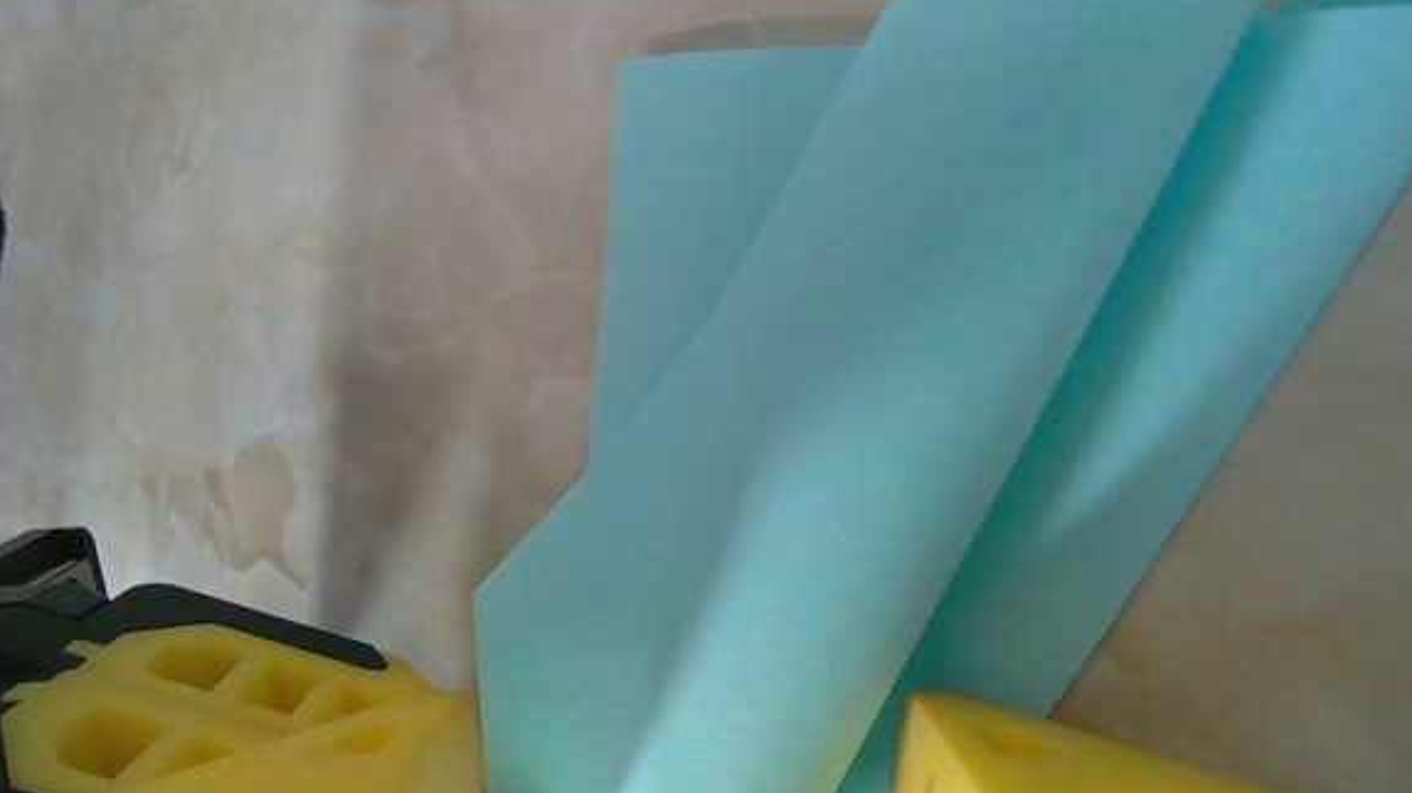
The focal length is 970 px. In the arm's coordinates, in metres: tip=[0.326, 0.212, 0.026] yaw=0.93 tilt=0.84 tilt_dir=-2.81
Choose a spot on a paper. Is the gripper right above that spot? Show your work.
Paper: at (701, 629)
Going straight down, the gripper lands at: (701, 738)
Error right in the picture ≈ 0.000 m
Error up in the picture ≈ 0.011 m
Picture right, in the arm's axes = (cos(yaw), sin(yaw)) = (cos(0.93), sin(0.93)) = (0.598, 0.802)
Picture up, in the arm's axes = (-sin(yaw), cos(yaw)) = (-0.802, 0.598)
Move = error right · picture right + error up · picture up = 0.000 · (0.598, 0.802) + 0.011 · (-0.802, 0.598) = (-0.009, 0.007) m
Target = tip + move = (0.326, 0.212) + (-0.009, 0.007) = (0.317, 0.219) m
Length of the move = √((-0.009)² + 0.007²) = 0.011 m
Lined up (within 0.02 m)? 0.011 < 0.02, so yes
